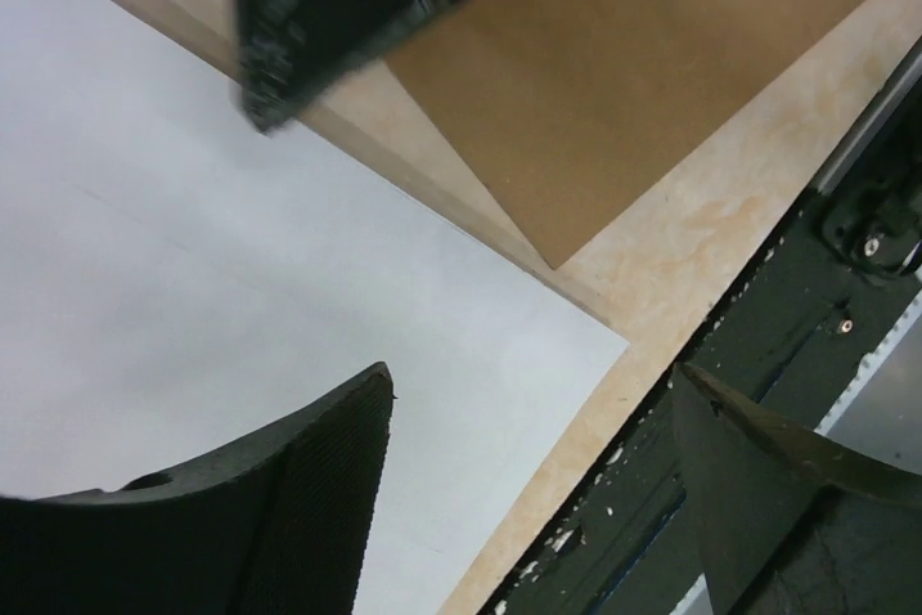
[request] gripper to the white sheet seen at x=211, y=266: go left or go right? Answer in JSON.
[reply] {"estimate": "left"}
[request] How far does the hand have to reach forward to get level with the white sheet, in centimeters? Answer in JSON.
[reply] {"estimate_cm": 10.5}
